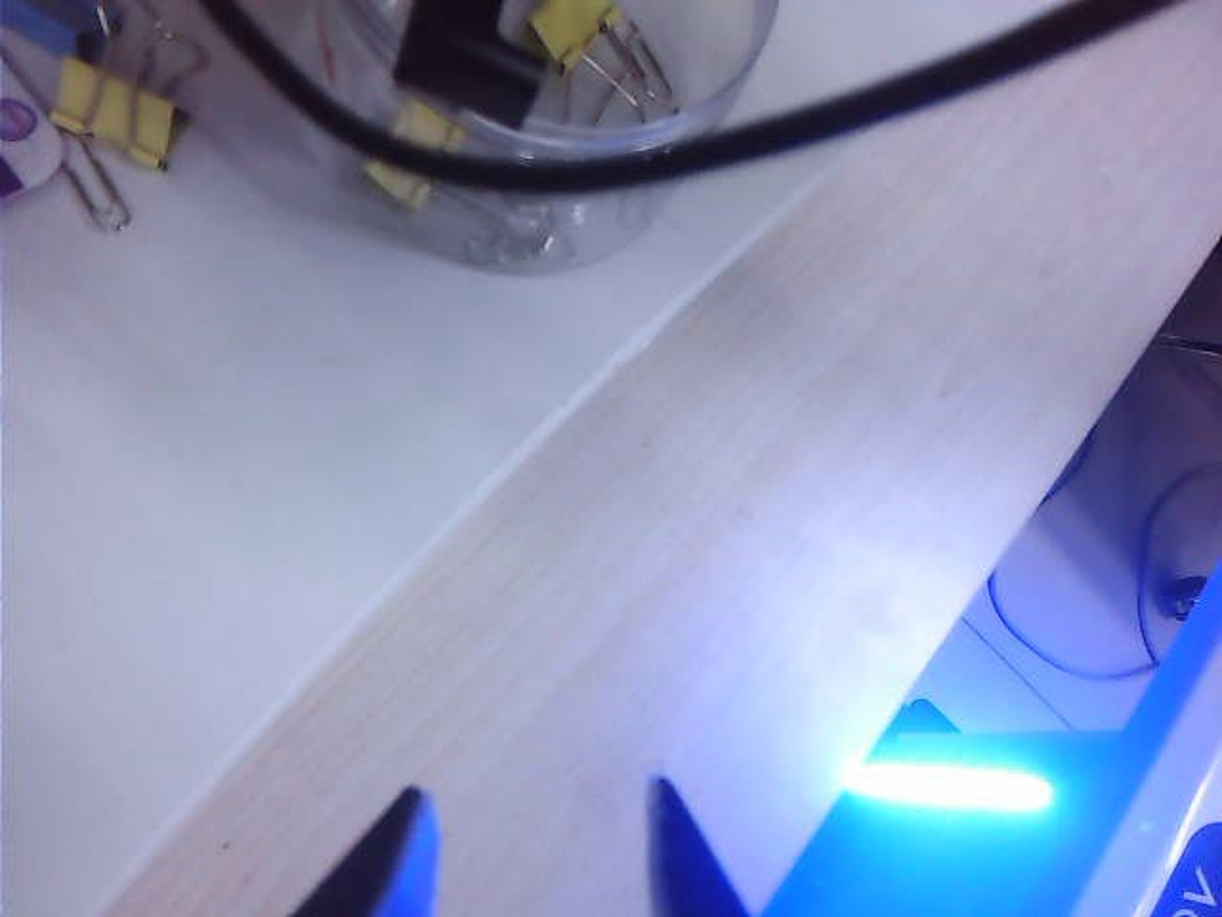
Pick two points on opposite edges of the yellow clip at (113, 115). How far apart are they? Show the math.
Actual size ≈ 1.4 cm
Edge pixels: (103, 138), (128, 82)
Size in pixels = √((128 − 103)² + (138 − 82)²) = 61 px
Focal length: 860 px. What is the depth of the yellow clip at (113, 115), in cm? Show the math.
Distance = focal length × actual size / size in pixels = 860 × 1.4 / 61 = 19.7 cm
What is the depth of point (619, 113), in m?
0.251
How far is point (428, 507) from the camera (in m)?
0.215
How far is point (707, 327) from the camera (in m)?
0.313
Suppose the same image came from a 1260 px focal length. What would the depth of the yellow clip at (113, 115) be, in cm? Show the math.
Distance = focal length × actual size / size in pixels = 1260 × 1.4 / 61 = 28.9 cm
